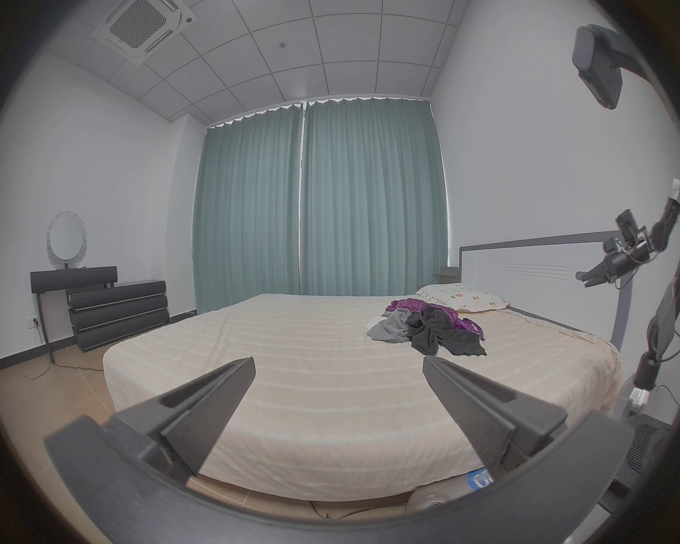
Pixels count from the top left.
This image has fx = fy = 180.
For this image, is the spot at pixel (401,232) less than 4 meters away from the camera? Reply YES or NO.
YES
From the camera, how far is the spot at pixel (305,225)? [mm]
1995 millimeters
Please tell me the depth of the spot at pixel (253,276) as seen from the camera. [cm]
209.1 centimeters
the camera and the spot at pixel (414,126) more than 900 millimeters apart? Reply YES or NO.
YES
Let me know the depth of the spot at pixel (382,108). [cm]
182.5 centimeters
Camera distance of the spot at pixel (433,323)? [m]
0.716 meters
